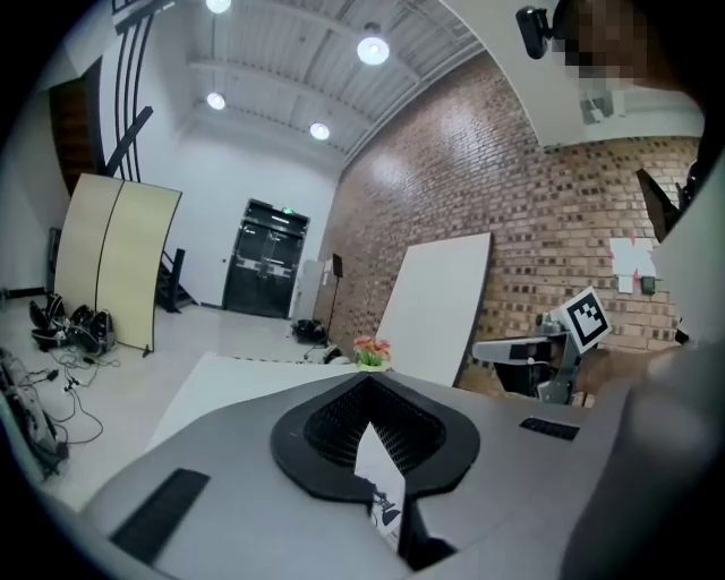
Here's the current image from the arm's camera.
Prompt: For this photo, is point (232, 182) or point (275, 347) closer to the camera?
Response: Point (275, 347).

Prompt: Estimate the camera's range to point (367, 295).
Response: Roughly 2.48 meters.

Prompt: Given point (247, 197) and point (437, 150), return the one farther from the camera.
Response: Point (247, 197).

Prompt: When you look at this picture and think about how far things are from the camera, which would you say is nearer, point (228, 317) or point (354, 162)?
Response: Point (228, 317).

Prompt: Say how far point (228, 317) is from point (354, 162).
Response: Roughly 5.58 meters.

